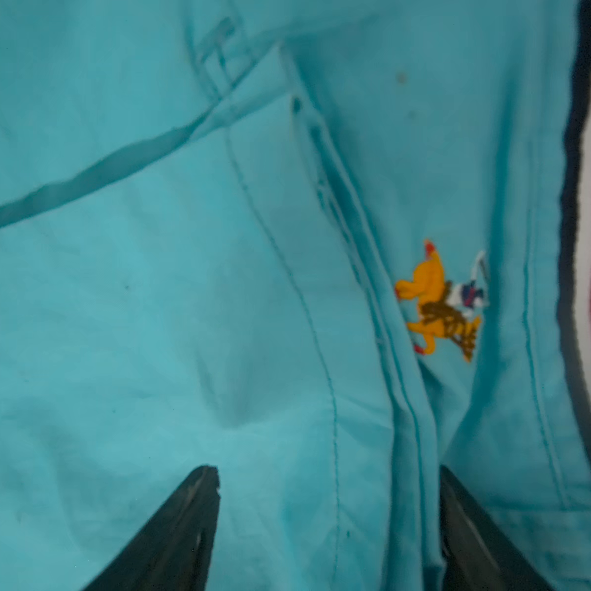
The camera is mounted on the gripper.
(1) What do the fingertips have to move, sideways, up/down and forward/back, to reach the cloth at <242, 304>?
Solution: left by 23 millimeters, then up by 45 millimeters, then forward by 17 millimeters
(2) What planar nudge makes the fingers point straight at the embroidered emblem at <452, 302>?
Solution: right by 29 millimeters, then up by 53 millimeters
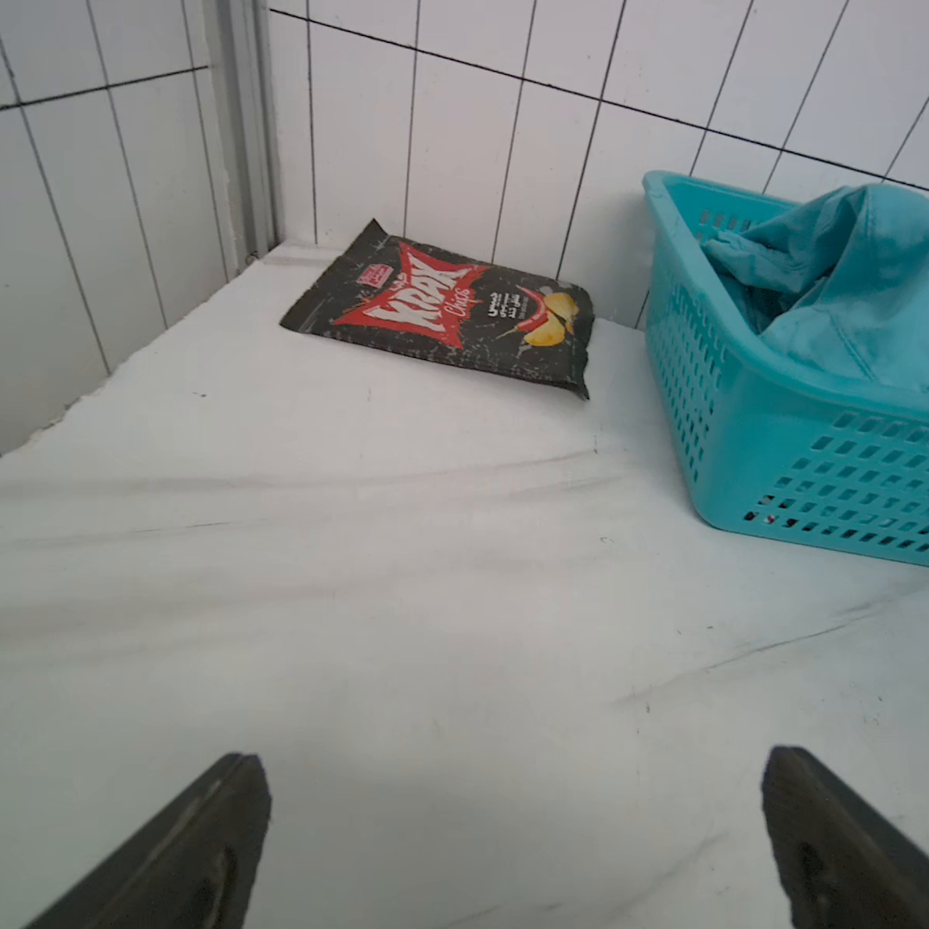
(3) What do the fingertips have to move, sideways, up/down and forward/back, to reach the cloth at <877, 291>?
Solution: right by 189 millimeters, then up by 44 millimeters, then forward by 203 millimeters
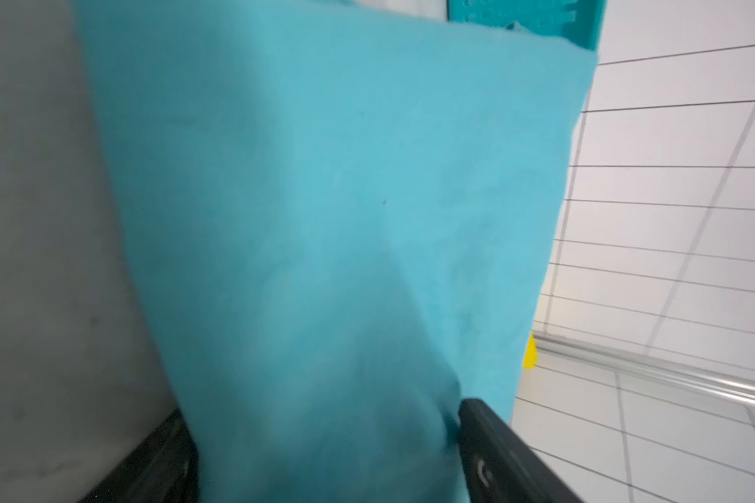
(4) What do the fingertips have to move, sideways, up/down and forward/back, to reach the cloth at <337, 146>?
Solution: left by 0 millimeters, then up by 74 millimeters, then back by 1 millimeter
